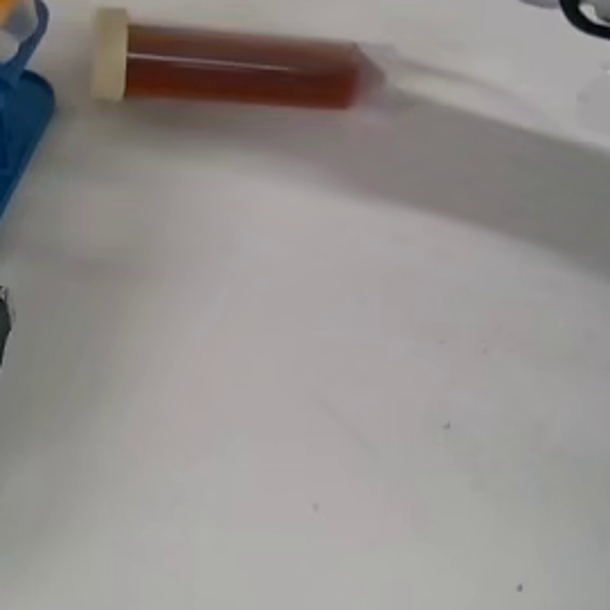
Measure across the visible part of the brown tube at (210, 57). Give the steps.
Physical size ≈ 10.4 cm
Edges: (98, 53), (370, 65)
Size in pixels = sqrt((370 - 98)^2 + (65 - 53)^2) = 272 px
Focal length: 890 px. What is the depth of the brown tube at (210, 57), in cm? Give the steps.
Distance from the camera = focal length * physical size / size in pixels = 890 * 10.4 / 272 = 34.0 cm
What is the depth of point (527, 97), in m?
0.388
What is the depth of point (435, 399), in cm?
27.9
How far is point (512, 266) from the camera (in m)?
0.322
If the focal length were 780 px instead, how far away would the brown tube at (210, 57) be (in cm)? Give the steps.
Distance from the camera = focal length * physical size / size in pixels = 780 * 10.4 / 272 = 29.8 cm
